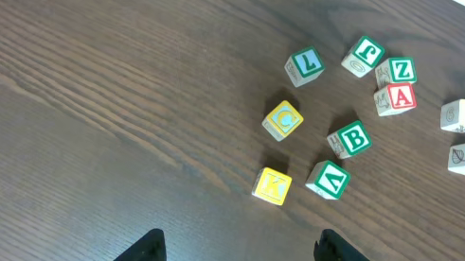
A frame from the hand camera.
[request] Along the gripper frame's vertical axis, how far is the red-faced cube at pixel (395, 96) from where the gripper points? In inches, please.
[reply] It's 1.4 inches down.
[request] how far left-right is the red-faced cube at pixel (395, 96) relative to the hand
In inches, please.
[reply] Looks like 6.8 inches to the right.
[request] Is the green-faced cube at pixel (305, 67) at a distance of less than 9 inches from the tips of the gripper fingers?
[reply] no
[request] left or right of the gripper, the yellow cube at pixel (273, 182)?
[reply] Pretty sure it's right.
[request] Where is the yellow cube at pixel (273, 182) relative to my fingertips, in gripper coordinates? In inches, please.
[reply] You'd move 1.3 inches to the right, 4.1 inches down and 7.4 inches forward.
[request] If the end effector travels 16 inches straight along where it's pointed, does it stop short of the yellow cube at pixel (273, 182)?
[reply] no
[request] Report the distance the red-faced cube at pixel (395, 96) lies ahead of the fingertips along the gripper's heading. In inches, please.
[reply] Roughly 10.0 inches ahead of the tips.
